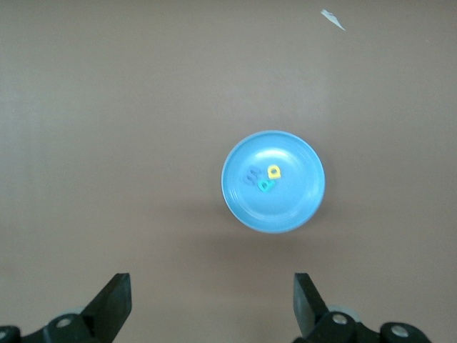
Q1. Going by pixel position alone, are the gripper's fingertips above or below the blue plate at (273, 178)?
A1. Below.

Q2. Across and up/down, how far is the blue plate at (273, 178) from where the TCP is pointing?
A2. Right: 0.094 m; up: 0.022 m.

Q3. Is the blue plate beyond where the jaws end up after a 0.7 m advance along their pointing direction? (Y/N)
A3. N.

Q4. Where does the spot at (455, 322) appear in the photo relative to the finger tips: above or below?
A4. Below.

